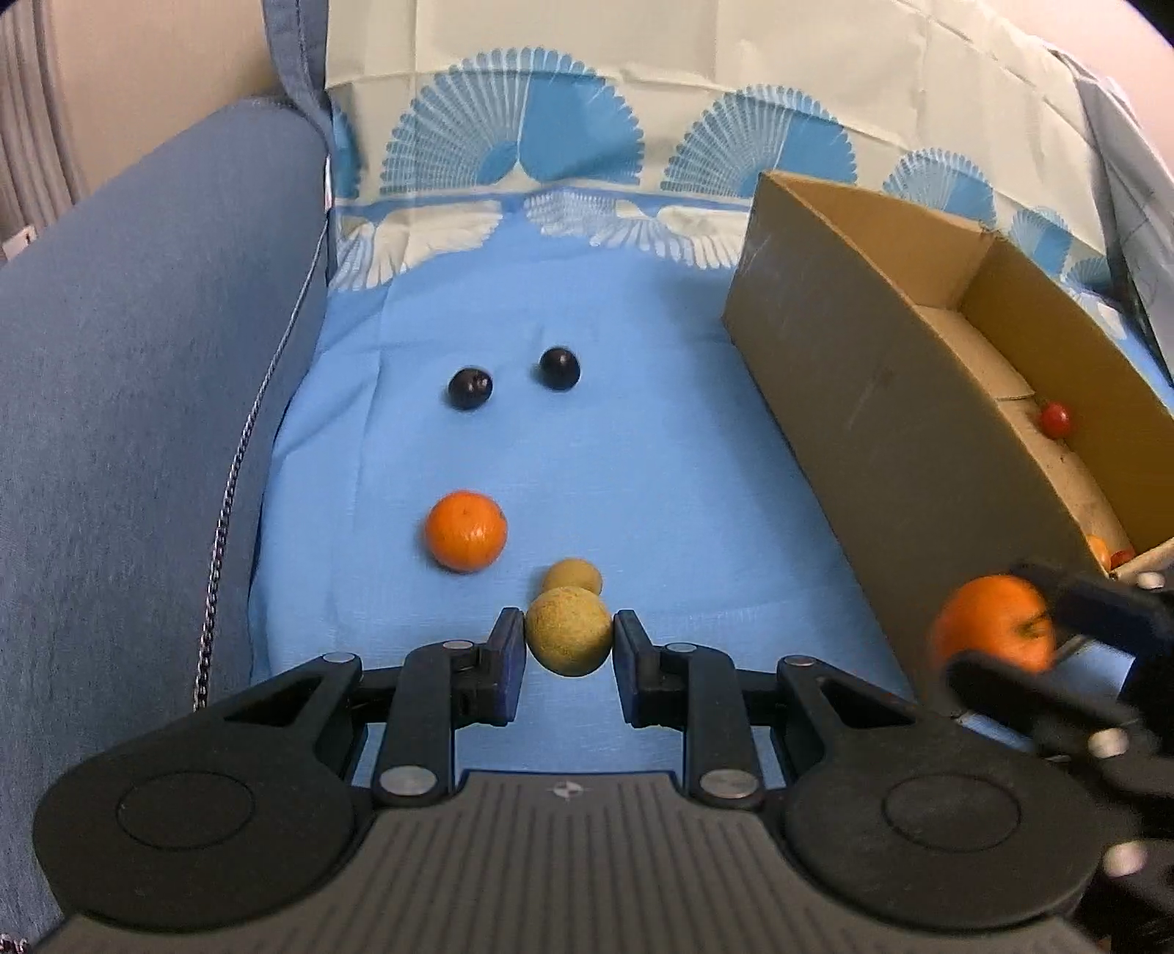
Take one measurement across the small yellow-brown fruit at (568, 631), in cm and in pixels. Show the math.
Real span ≈ 2.4 cm
Edges: (564, 587), (574, 677)
Span in the image = √((574 − 564)² + (677 − 587)²) = 91 px
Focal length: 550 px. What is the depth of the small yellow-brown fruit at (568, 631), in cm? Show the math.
Distance from the camera = focal length × real span ÷ span in the image = 550 × 2.4 ÷ 91 = 14.5 cm
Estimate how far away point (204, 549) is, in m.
0.202
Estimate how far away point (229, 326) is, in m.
0.239
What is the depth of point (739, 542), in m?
0.285
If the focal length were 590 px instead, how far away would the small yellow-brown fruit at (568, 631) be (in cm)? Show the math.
Distance from the camera = focal length × real span ÷ span in the image = 590 × 2.4 ÷ 91 = 15.6 cm
